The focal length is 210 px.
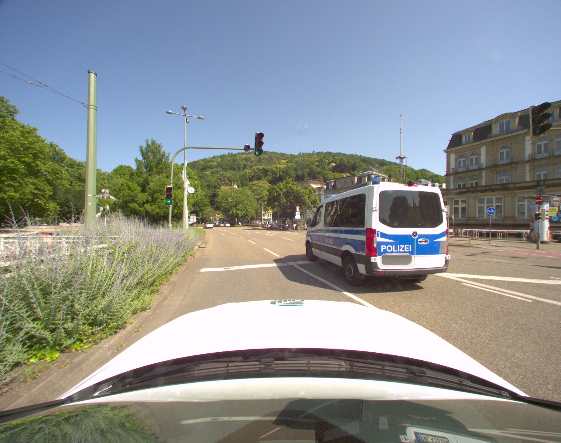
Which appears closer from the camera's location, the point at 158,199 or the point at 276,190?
the point at 276,190

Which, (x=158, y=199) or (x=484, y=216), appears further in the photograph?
(x=158, y=199)

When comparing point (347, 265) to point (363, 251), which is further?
point (347, 265)

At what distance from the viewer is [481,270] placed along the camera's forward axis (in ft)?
22.9

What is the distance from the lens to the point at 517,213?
90.0 ft

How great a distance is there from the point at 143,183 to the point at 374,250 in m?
42.6

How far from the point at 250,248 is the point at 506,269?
10813 mm

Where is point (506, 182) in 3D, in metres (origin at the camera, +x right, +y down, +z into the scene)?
(34.27, -5.80, 32.45)

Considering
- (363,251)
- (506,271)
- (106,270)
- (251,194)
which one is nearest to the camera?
(106,270)

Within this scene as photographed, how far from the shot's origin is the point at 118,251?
9.82 ft

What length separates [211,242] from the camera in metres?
16.6

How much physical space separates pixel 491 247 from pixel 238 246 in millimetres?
18367

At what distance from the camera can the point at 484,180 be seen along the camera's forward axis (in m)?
34.5

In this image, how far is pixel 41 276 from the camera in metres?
2.41

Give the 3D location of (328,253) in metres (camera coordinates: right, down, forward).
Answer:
(1.31, 0.98, 6.25)

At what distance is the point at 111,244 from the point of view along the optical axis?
2686mm

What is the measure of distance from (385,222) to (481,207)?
42548mm

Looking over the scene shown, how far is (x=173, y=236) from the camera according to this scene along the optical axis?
5987 mm

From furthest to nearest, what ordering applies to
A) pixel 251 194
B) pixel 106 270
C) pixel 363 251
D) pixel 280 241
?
1. pixel 251 194
2. pixel 280 241
3. pixel 363 251
4. pixel 106 270

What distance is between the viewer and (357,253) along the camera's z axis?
15.2ft

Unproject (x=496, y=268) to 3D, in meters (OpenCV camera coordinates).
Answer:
(7.34, 1.66, 7.26)

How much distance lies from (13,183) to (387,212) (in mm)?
35455

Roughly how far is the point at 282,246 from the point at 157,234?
8.20m
